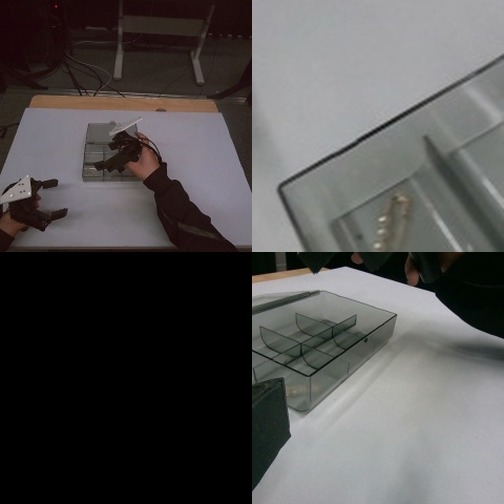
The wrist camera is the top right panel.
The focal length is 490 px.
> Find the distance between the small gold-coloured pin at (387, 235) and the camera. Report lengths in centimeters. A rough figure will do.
Relative to the camera, the small gold-coloured pin at (387, 235) sits at a depth of 21 cm.
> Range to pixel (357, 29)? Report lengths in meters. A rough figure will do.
From where the picture was taken, pixel (357, 29) is about 0.28 m away.
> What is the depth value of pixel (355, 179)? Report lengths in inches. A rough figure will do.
Pixel (355, 179) appears at a camera distance of 9 in.
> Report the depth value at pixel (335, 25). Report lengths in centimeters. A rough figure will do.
The estimated depth of pixel (335, 25) from the camera is 28 cm.
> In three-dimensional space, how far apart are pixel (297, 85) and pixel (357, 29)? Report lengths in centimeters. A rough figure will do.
Taking depth into account, pixel (297, 85) and pixel (357, 29) are 5 cm apart.
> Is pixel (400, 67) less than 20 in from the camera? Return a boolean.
True
